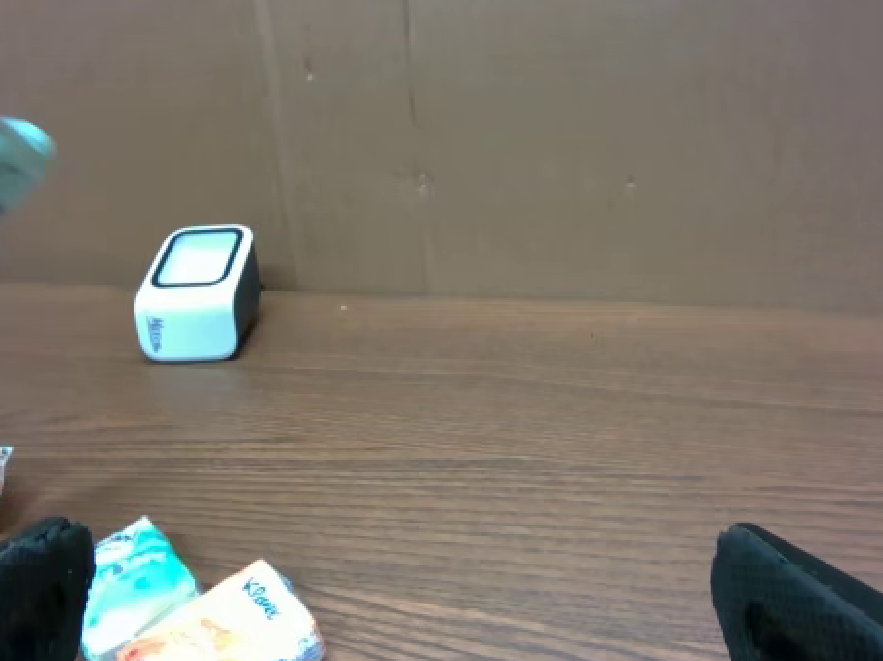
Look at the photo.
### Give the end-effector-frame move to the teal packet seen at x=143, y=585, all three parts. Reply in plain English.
126 millimetres to the left, 161 millimetres down and 141 millimetres forward to reach the teal packet seen at x=143, y=585.

